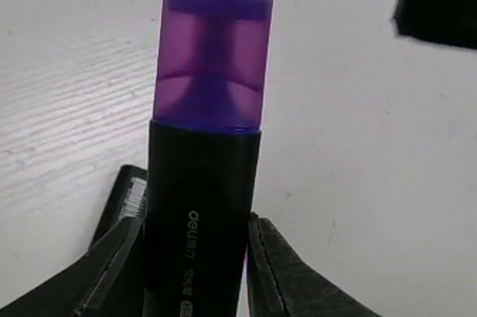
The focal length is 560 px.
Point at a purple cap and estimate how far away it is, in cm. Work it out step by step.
Position in the image: (211, 61)
Edges: (159, 56), (265, 66)
Size in pixels = √((265 - 159)² + (66 - 56)²) = 106 px
True size ≈ 2.5 cm
Depth = focal length · true size / size in pixels = 560 · 2.5 / 106 = 13.2 cm
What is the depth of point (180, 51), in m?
0.127
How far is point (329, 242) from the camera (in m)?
0.329
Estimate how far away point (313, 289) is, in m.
0.093
